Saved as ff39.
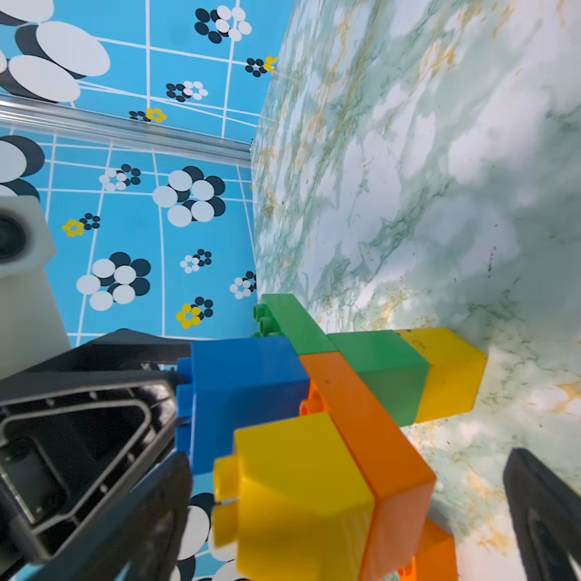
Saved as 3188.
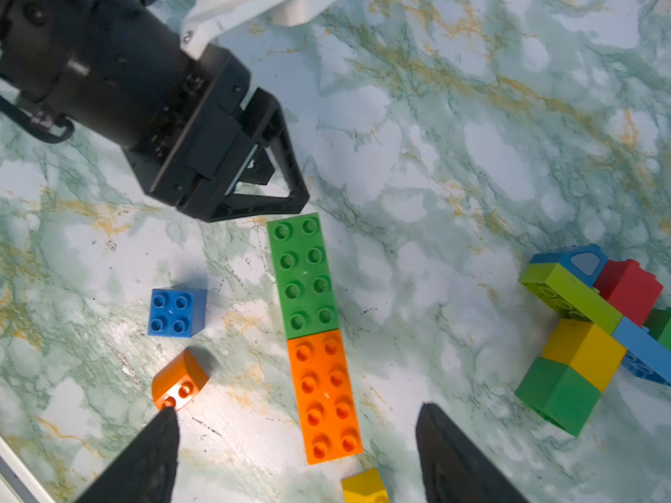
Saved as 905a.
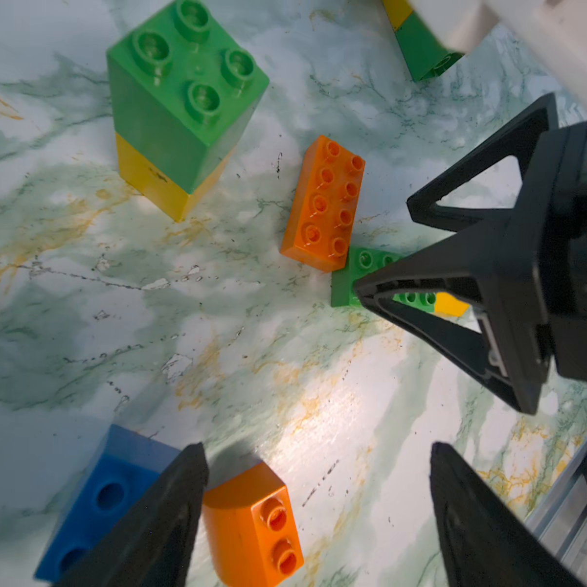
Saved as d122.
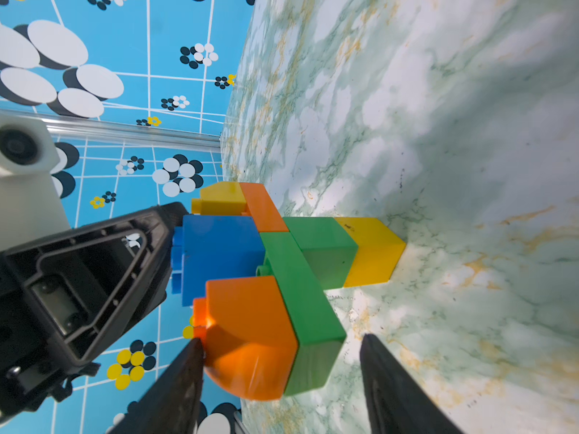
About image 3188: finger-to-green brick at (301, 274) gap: 96 mm.
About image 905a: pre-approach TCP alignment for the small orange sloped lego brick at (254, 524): Left by 22 mm / down by 52 mm.
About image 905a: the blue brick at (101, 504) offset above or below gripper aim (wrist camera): Down by 14 mm.
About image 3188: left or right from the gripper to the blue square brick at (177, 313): Left.
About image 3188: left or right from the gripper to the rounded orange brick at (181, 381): Left.
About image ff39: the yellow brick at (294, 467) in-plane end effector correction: Left by 12 mm / up by 12 mm.
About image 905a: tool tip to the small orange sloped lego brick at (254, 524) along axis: 11 mm.
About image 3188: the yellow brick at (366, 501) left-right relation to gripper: Right.
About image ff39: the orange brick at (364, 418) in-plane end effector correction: Right by 7 mm / up by 8 mm.
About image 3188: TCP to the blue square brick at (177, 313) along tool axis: 128 mm.
